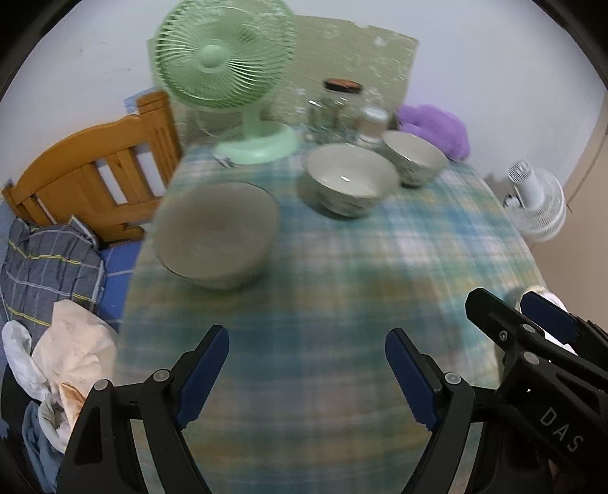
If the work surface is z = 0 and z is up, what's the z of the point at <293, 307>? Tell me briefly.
It's 0.0 in up.
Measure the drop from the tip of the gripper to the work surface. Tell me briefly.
The drop is 3.9 in.
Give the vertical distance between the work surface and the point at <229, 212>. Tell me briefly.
Its height is 1.9 in.
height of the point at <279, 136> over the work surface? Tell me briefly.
It's 0.8 in up.
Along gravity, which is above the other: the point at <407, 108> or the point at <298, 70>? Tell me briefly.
It's the point at <298, 70>.
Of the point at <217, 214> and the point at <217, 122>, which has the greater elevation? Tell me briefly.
The point at <217, 214> is higher.
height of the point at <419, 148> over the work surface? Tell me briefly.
It's 2.1 in up.
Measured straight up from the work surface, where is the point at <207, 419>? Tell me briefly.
It's 0.0 in up.
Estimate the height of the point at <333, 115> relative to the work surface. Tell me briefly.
Its height is 3.1 in.
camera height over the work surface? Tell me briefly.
It's 8.9 in up.
